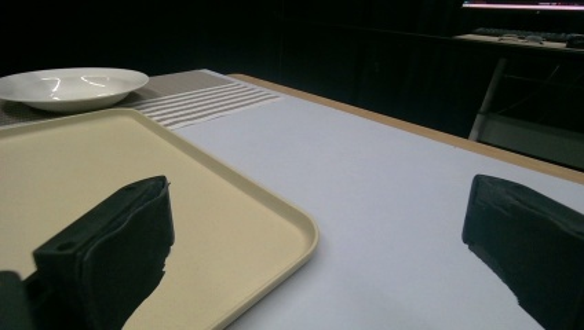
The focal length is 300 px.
- estimated 3D distance, the spot at pixel (x=199, y=186) to the spot at pixel (x=362, y=36): 119.2 centimetres
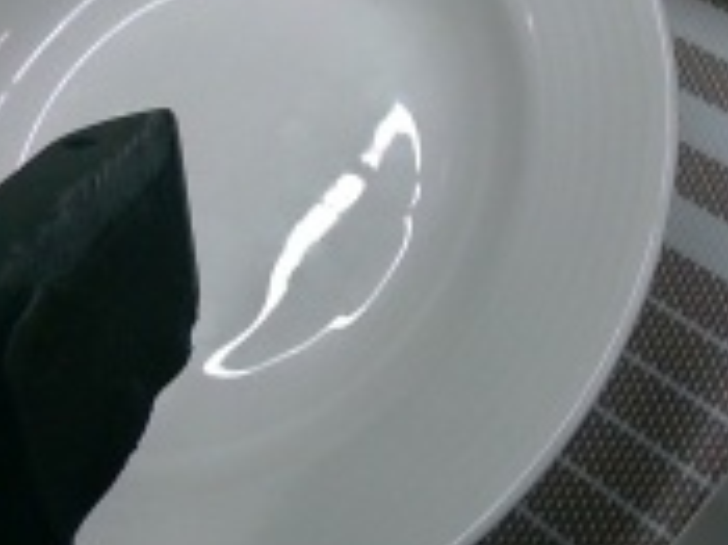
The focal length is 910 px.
- estimated 3D distance, the spot at pixel (x=172, y=405) to the spot at pixel (x=334, y=164): 6.4 centimetres
